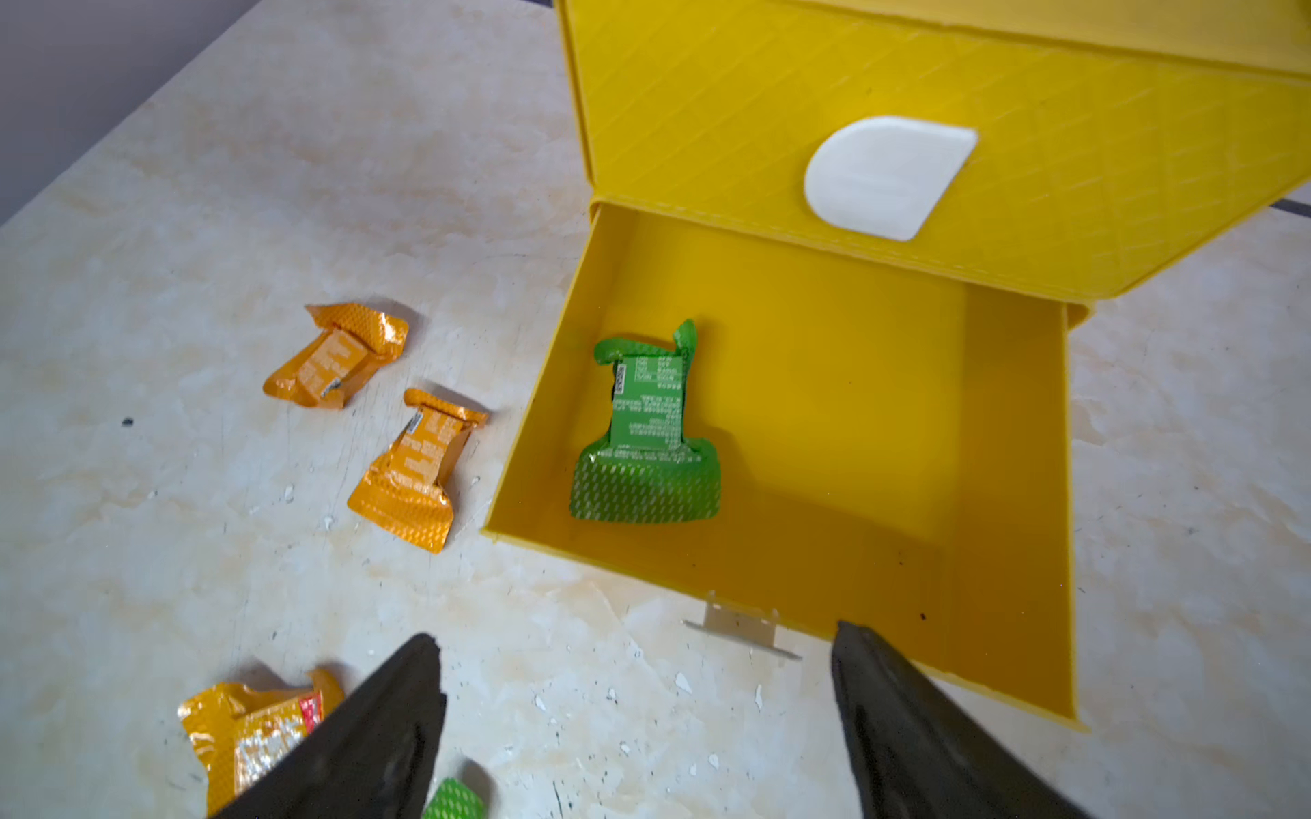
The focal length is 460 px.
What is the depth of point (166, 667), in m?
0.260
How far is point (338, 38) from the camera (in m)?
0.462
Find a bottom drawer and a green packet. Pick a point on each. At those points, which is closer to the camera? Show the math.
Bottom drawer: pixel (876, 385), depth ~ 22.2 cm
Green packet: pixel (649, 473), depth ~ 19.9 cm
Comparison: 19.9 < 22.2
Closer: green packet
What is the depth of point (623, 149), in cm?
15.3
